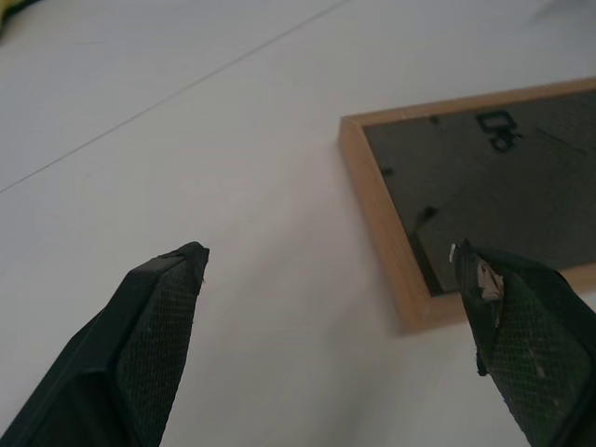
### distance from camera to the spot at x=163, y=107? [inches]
9.2 inches

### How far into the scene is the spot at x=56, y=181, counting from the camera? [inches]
8.3 inches

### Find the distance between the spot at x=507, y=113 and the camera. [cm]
19.3 centimetres

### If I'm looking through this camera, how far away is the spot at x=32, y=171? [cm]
21.3 centimetres

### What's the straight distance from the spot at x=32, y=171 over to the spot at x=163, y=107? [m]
0.086 metres

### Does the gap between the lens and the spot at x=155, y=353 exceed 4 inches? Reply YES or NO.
NO

